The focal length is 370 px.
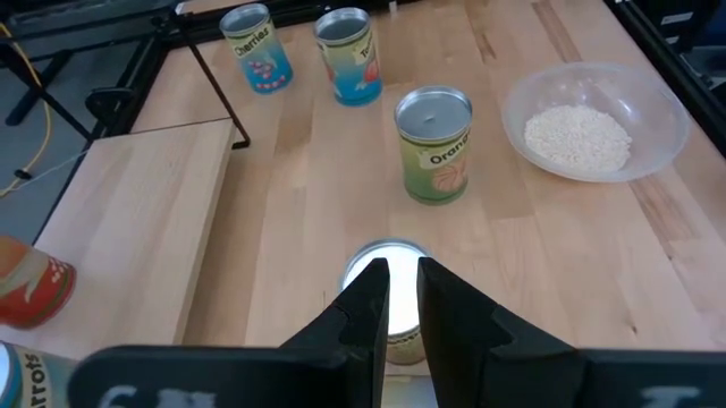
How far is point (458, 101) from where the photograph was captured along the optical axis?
1.062 ft

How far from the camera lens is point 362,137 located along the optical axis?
454 mm

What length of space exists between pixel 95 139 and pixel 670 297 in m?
0.650

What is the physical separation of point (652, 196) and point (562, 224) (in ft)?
0.298

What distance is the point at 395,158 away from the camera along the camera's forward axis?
1.398 feet

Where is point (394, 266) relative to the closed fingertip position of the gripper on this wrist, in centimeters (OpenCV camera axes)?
(0.9, 2.1, 13.8)

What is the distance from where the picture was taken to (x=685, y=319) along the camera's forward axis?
0.281 meters

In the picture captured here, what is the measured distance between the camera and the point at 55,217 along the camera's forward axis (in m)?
0.405

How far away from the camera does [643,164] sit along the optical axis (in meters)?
0.331

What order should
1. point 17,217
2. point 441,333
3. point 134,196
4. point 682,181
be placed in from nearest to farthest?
point 441,333
point 682,181
point 134,196
point 17,217

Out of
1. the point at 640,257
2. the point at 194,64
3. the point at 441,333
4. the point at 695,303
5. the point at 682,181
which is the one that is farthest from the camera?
the point at 194,64

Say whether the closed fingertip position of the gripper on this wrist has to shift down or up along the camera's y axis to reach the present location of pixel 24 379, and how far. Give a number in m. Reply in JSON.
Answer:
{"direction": "down", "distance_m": 0.079}

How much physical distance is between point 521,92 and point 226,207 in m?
0.354

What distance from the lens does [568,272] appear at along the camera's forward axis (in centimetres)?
31.7

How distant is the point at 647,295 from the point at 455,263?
154 mm

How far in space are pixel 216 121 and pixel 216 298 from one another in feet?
0.715

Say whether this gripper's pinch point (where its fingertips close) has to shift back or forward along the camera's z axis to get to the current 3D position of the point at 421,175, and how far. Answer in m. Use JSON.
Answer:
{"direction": "forward", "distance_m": 0.238}

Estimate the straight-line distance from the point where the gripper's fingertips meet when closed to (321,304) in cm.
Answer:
24.7

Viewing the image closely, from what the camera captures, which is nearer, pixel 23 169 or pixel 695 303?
pixel 695 303

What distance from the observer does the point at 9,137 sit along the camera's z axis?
2204mm

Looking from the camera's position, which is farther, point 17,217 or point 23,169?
point 23,169

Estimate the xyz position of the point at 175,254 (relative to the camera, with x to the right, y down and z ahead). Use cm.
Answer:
(-18.2, 4.4, 34.7)

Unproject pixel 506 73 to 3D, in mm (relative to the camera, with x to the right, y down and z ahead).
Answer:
(182, -175, 473)

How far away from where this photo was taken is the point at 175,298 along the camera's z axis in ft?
1.048

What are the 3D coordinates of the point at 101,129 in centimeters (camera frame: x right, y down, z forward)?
(-39.8, -11.8, 54.6)

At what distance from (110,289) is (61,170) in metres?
2.131
